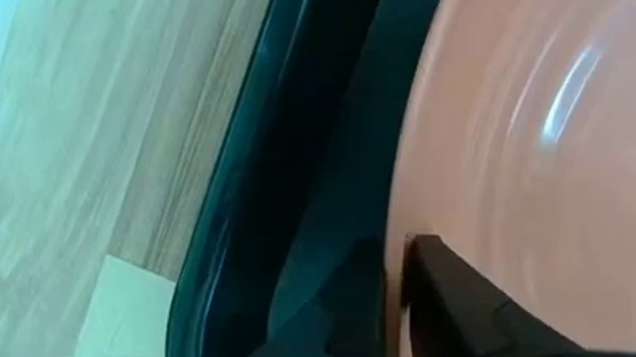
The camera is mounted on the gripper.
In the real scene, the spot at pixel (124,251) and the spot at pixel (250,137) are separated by 5.6 centimeters, point to point.
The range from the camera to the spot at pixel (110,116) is 15.3 centimeters.
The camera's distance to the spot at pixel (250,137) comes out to 13.6 centimeters.
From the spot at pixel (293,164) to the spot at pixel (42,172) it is 7.9 centimeters.
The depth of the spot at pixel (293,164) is 13.8 centimeters.
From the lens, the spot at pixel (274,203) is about 14.0 centimeters away.
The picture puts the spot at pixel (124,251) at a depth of 15.7 centimeters.
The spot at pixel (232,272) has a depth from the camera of 14.3 centimeters.
